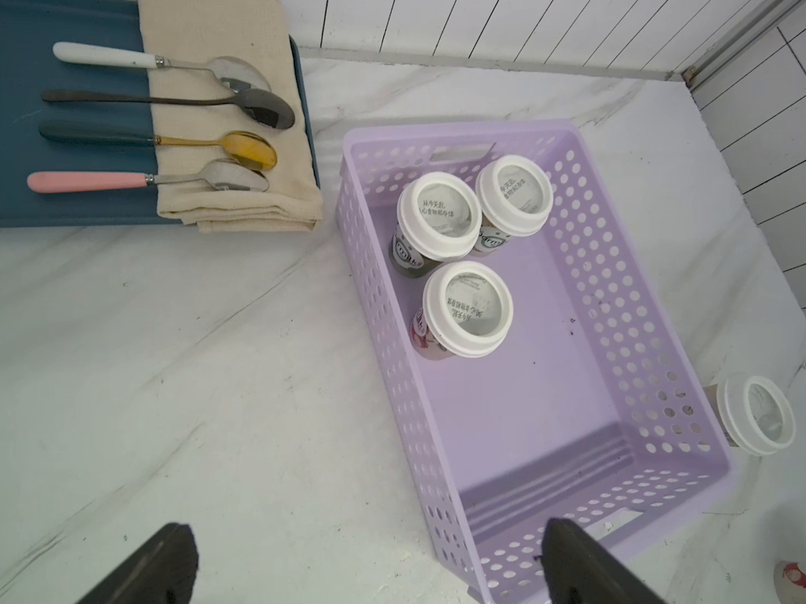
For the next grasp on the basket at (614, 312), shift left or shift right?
From what I can see, right.
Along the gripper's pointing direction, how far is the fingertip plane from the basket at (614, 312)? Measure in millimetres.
266 millimetres.
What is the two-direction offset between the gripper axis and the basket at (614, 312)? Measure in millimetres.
Move the gripper 252 millimetres to the right and 66 millimetres down.
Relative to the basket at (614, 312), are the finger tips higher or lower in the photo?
The finger tips are lower in the photo.
